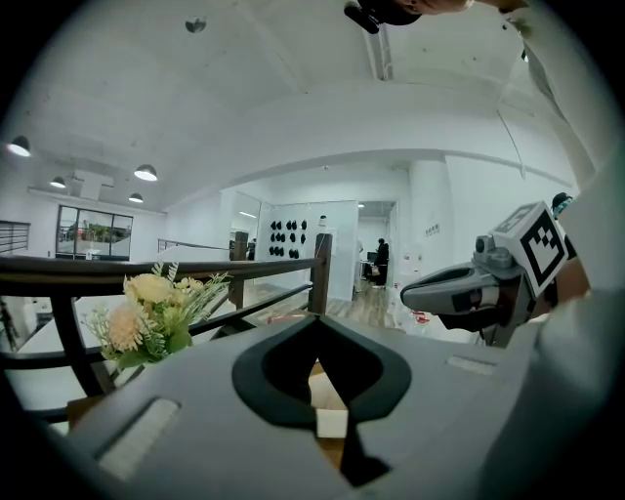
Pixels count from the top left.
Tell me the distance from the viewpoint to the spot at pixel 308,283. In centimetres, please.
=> About 123 cm
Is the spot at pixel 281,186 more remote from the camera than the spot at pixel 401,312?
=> Yes
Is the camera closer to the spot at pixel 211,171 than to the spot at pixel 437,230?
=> No
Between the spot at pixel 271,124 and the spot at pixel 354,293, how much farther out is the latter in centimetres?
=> About 198 cm
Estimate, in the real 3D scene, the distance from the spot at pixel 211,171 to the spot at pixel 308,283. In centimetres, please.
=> About 293 cm
